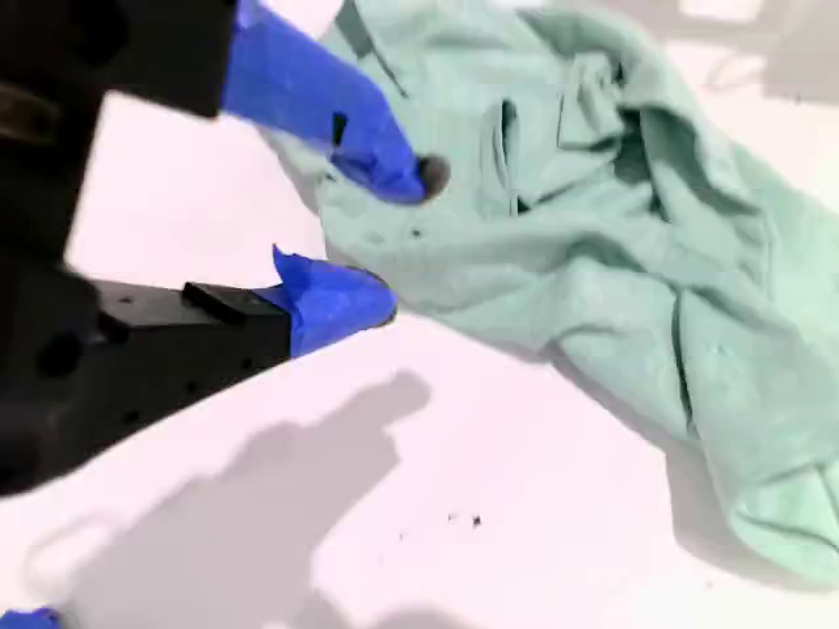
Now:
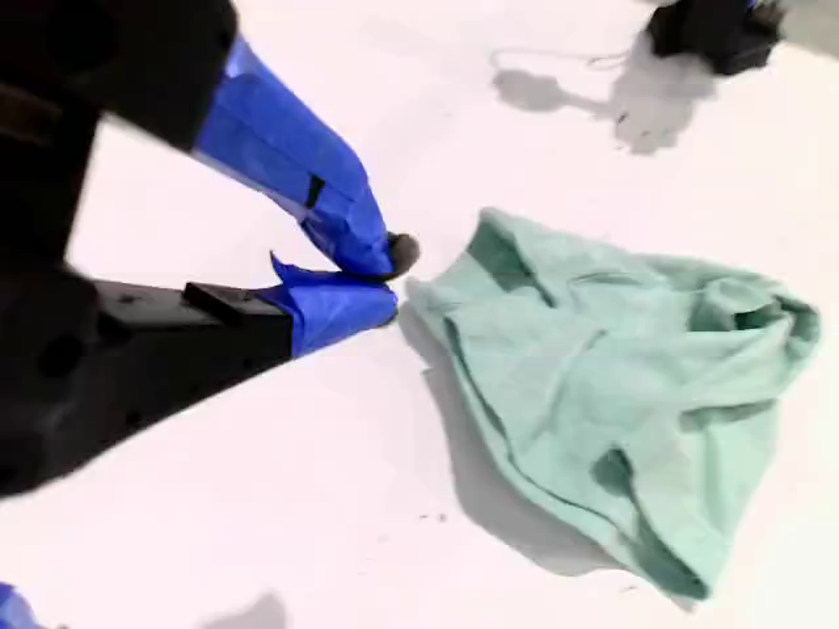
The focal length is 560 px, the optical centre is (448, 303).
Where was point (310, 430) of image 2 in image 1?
[302, 423]
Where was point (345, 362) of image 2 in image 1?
[355, 344]
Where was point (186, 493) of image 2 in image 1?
[166, 475]
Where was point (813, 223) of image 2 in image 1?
out of view
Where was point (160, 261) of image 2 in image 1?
[179, 196]
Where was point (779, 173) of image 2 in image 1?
out of view
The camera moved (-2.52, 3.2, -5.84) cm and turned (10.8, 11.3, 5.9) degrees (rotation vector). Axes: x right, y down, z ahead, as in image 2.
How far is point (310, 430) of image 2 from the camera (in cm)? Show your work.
Match in image 1: (302, 423)
Lens distortion: too large to triangulate
Depth: about 23.4 cm
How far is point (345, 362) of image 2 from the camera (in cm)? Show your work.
Match in image 1: (355, 344)
Lens distortion: small
Without the rotation = (355, 344) rotated by (-10.8, -11.3, -5.9) degrees = (241, 475)
Disparity in y = 475 - 362 = 113 px
Pixels from centre = 475 - 303 = 172 px
Depth = (focal length * move down - pixels from centre * move ahead) / disparity = (560 * 3.2 - 172 * (-5.84)) / 113 = (1792 - (-1004.48)) / 113 = 2796.48 / 113 = 24.7 cm
